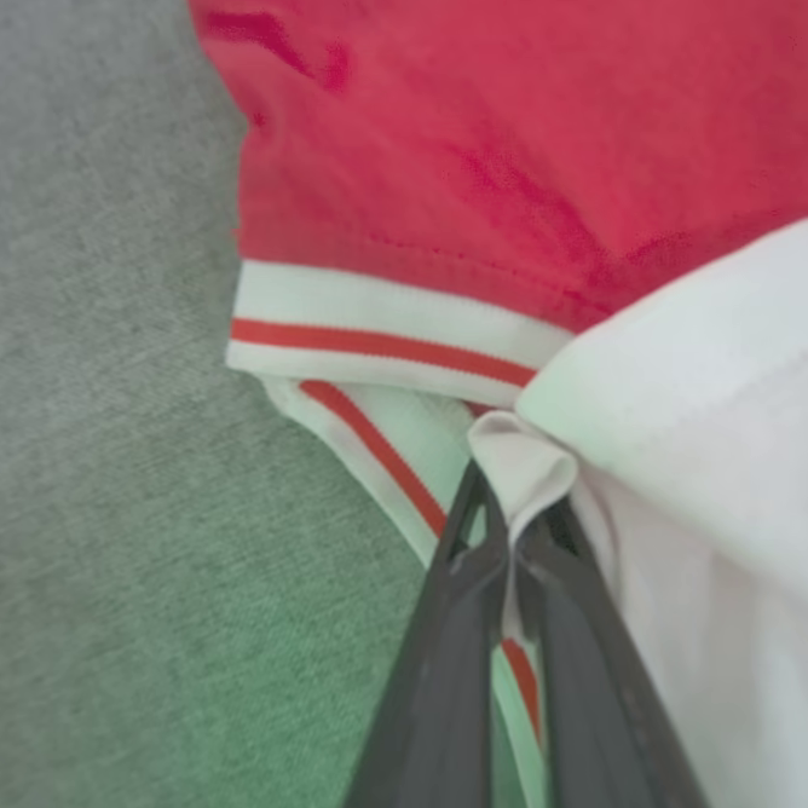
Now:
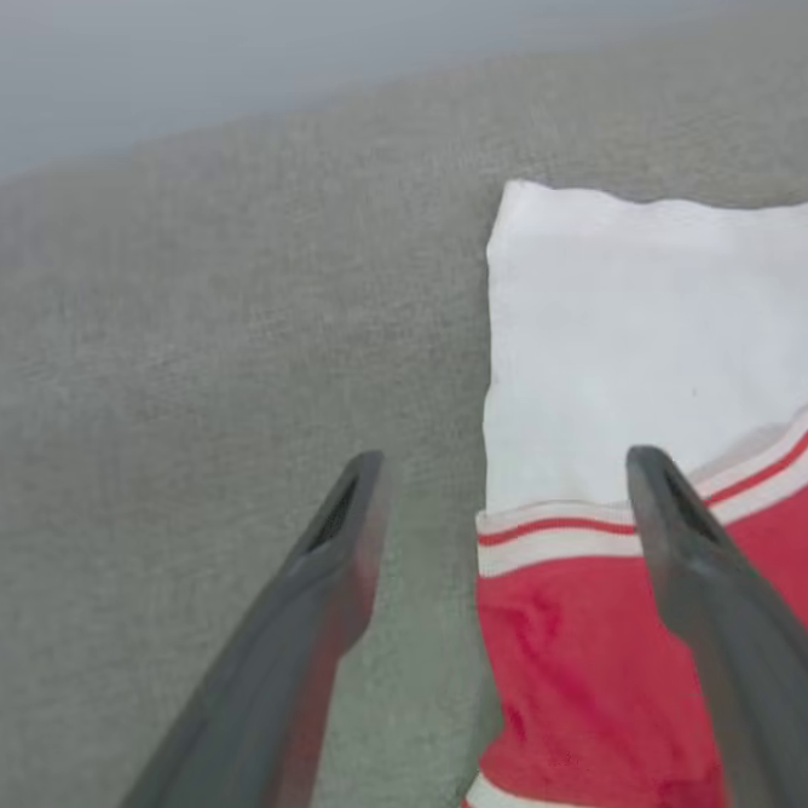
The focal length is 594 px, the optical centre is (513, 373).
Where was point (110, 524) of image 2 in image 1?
out of view
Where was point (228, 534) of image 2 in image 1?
[80, 223]
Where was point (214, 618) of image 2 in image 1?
[74, 357]
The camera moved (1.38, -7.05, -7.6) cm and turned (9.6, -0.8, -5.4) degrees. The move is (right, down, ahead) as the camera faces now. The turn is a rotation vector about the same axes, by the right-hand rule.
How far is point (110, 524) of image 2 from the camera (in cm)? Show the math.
In image 1: out of view, so can't triangulate
Depth ~ 19.6 cm
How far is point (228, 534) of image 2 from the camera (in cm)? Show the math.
In image 1: (80, 223)
Lens distortion: too large to triangulate
Depth ~ 19.4 cm
